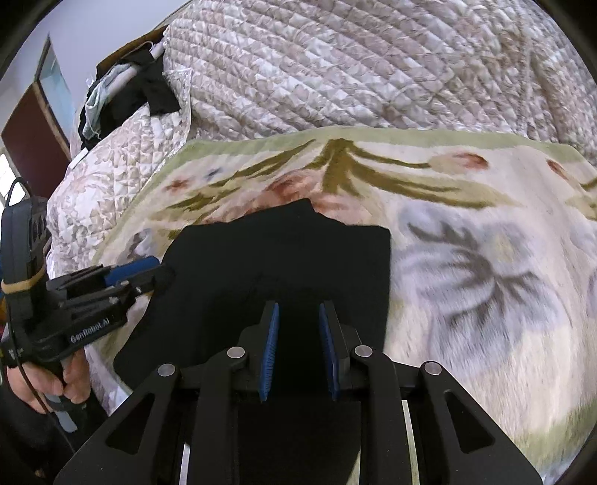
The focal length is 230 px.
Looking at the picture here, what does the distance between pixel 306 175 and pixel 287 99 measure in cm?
24.1

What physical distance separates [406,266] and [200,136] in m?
0.569

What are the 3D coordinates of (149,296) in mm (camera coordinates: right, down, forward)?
(-172, 53, 227)

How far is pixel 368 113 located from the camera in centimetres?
36.6

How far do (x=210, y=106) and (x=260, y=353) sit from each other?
567 mm

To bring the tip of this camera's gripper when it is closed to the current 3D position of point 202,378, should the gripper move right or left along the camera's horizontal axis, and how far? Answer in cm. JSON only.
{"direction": "left", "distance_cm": 3.2}

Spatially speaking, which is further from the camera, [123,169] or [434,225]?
[123,169]

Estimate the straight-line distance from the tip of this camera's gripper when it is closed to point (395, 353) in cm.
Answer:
7.0

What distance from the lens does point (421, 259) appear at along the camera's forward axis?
17.1 cm

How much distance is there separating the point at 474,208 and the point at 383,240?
12.3cm

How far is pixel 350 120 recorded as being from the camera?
387 mm

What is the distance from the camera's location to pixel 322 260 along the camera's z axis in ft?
0.557

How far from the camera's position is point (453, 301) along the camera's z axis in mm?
139

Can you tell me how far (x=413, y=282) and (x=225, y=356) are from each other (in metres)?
0.145

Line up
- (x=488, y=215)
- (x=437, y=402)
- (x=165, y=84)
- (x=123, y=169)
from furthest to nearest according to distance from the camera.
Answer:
(x=165, y=84) → (x=123, y=169) → (x=488, y=215) → (x=437, y=402)

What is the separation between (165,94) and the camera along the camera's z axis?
42.4 cm

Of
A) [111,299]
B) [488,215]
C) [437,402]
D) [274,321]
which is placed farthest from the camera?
[488,215]

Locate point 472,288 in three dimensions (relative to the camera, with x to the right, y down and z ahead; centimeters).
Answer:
(13.7, 2.9, 13.9)

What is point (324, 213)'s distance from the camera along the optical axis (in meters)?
0.237

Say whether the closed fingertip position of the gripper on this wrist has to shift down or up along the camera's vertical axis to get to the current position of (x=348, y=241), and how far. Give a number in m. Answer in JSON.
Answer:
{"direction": "up", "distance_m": 0.044}

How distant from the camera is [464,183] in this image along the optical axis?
0.212 m

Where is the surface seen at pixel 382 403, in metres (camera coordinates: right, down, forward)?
(0.024, 0.043, 0.052)

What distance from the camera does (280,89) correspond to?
38.6cm

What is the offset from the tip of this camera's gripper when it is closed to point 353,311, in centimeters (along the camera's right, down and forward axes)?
(3.5, 0.2, 1.3)

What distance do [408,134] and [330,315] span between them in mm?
359

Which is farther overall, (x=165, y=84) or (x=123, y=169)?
(x=165, y=84)

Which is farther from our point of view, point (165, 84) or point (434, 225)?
point (165, 84)
